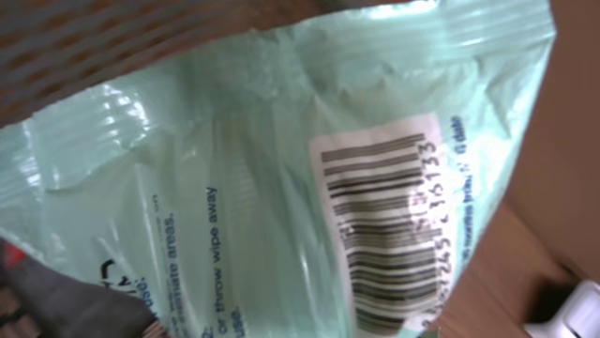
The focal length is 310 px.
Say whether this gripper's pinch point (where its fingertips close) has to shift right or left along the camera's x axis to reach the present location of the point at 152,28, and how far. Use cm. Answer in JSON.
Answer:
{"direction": "left", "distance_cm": 21.7}

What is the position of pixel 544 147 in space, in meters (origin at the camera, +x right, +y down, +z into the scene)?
(0.418, -0.037, 0.517)

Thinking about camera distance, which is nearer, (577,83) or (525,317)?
(577,83)

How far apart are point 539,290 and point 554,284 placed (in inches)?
1.61

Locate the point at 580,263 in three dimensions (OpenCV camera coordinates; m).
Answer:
(0.535, 0.179, 0.577)

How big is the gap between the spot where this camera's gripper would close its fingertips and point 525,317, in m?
0.657

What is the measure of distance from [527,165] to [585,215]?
120 millimetres

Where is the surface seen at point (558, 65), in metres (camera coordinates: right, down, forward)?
(0.378, -0.153, 0.442)

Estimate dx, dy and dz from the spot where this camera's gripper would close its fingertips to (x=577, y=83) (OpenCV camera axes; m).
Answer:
(0.401, -0.159, 0.340)

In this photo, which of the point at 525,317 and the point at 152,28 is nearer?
the point at 152,28

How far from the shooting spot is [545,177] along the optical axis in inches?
21.38

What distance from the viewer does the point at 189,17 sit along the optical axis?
0.463 m

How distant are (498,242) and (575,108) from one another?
0.261 metres

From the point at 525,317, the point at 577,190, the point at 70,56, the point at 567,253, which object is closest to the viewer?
the point at 70,56

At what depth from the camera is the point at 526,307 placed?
1.825 ft

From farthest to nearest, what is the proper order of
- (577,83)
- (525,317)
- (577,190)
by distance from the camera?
(525,317)
(577,190)
(577,83)

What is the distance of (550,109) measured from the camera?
479 mm

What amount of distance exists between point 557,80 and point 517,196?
0.251m

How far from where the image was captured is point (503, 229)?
0.581 m

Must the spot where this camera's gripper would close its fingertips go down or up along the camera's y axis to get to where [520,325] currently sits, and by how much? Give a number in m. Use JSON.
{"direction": "down", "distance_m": 0.247}

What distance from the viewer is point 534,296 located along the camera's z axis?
1.861 feet

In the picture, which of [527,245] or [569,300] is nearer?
[569,300]

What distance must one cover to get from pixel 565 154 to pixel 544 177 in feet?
0.206

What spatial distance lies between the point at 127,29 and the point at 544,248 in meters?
0.833

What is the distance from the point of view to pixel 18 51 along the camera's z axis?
389 mm

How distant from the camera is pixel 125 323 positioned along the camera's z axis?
0.345 metres

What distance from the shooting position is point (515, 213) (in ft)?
1.964
